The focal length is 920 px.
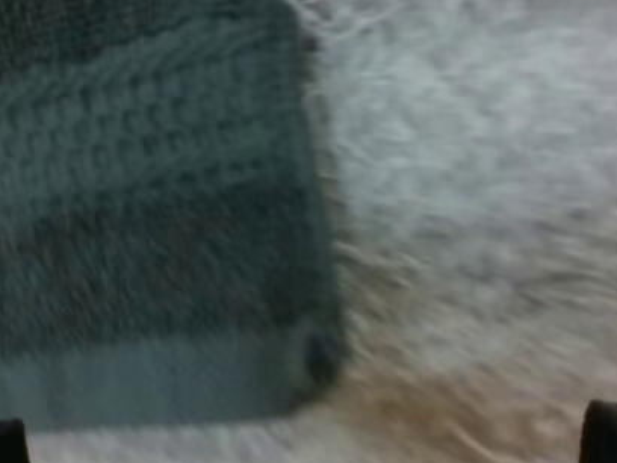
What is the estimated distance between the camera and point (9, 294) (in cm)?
19.3

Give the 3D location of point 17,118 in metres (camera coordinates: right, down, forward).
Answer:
(-0.060, -0.023, 0.189)

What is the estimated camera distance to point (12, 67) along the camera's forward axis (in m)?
0.189

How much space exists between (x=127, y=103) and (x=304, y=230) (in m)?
0.043

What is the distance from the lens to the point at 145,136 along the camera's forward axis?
17.7 centimetres

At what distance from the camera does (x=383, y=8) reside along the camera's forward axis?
6.45 inches

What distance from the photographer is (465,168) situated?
16.0 centimetres

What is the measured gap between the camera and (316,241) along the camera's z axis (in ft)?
0.558

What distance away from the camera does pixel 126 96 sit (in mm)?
178

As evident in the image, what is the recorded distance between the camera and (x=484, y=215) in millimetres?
159

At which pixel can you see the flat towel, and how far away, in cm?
(31, 206), 18.9 cm

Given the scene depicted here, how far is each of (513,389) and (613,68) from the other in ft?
0.179

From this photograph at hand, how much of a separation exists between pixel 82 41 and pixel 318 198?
5.8cm

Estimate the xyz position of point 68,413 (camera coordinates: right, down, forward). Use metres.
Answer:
(-0.051, 0.039, 0.194)
